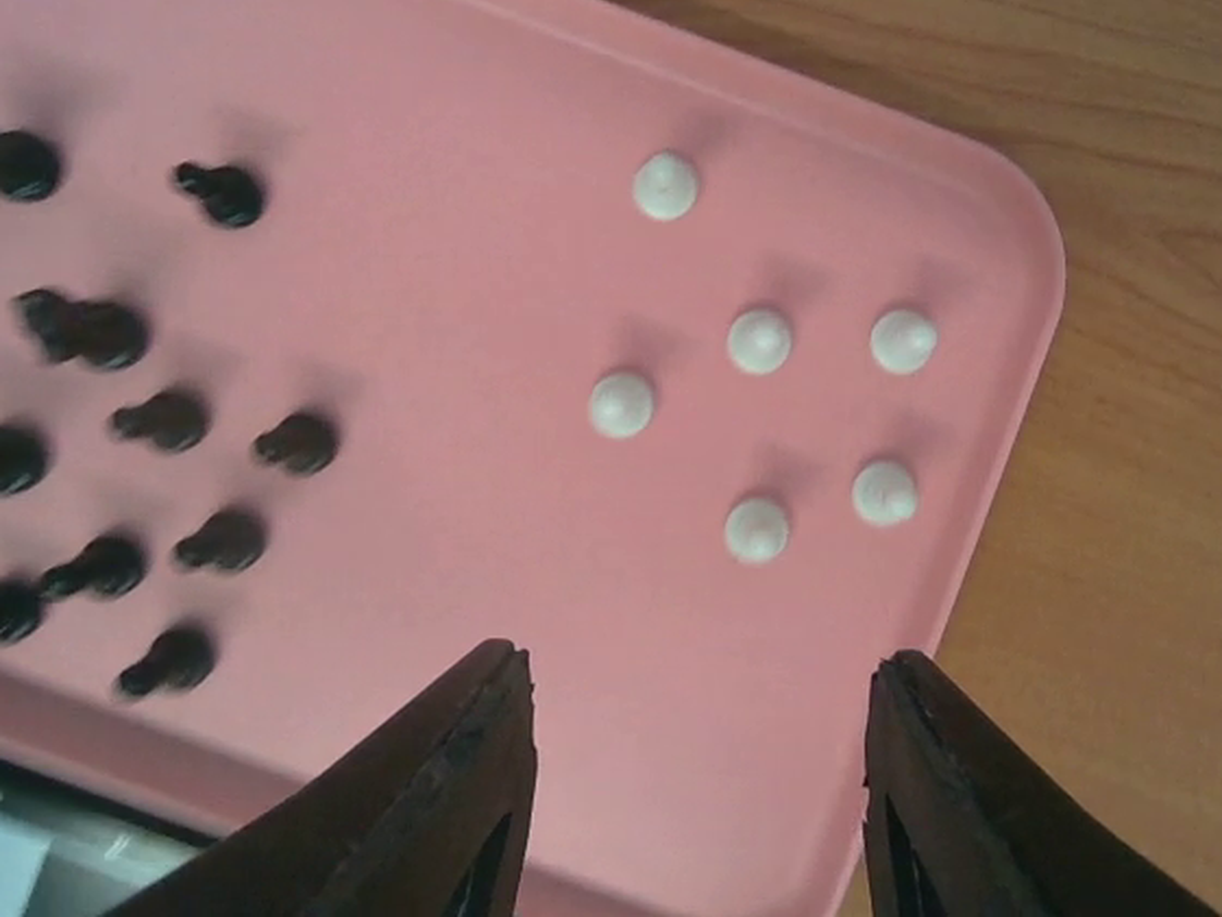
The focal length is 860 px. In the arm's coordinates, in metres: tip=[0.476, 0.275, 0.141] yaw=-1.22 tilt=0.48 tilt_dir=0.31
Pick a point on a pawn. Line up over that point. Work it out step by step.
Pawn: pixel (181, 656)
Where the gripper would land: (702, 543)
Offset right in the image ≈ -0.128 m
Offset up in the image ≈ -0.028 m
Image right, in the arm's axes = (cos(yaw), sin(yaw)) = (cos(-1.22), sin(-1.22)) = (0.344, -0.939)
Image up, in the arm's axes = (-sin(yaw), cos(yaw)) = (0.939, 0.344)
Move = offset right × image right + offset up × image up = -0.128 × (0.344, -0.939) + (-0.028) × (0.939, 0.344) = (-0.070, 0.111) m
New position = tip + move = (0.476, 0.275) + (-0.070, 0.111) = (0.406, 0.386) m
Length of the move = √((-0.070)² + 0.111²) = 0.131 m
Lined up already (within 0.02 m)? 0.131 ≥ 0.02, so no
